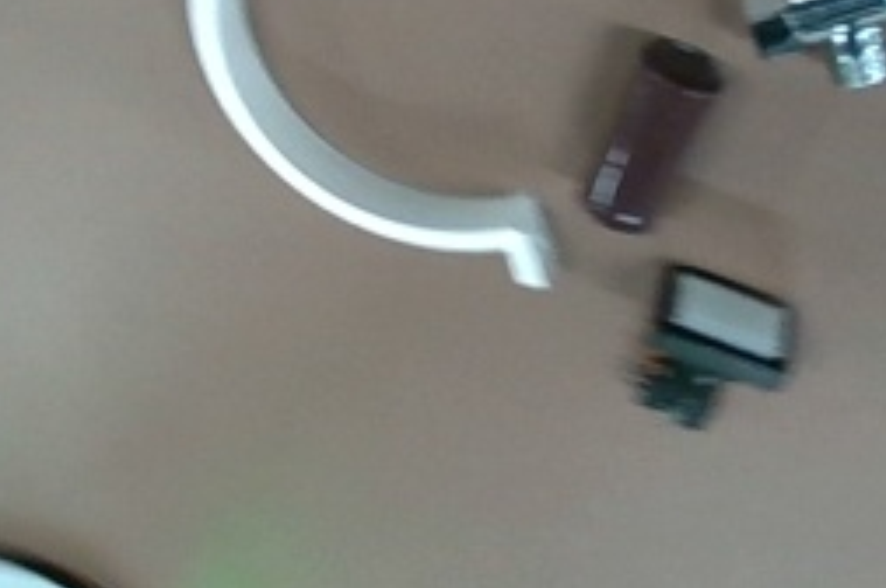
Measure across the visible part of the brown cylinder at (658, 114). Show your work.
Physical size ≈ 6.6 cm
Endpoints: (605, 220), (693, 45)
Apparent size = sqrt((693 - 605)^2 + (220 - 45)^2) = 196 px
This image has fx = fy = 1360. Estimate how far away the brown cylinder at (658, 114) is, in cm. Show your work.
Depth = focal length * physical size / apparent size = 1360 * 6.6 / 196 = 45.8 cm
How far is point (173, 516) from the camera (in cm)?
60.3
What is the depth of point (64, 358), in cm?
56.2
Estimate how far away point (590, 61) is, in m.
0.456
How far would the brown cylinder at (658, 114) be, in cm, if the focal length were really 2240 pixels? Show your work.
Depth = focal length * physical size / apparent size = 2240 * 6.6 / 196 = 75.4 cm
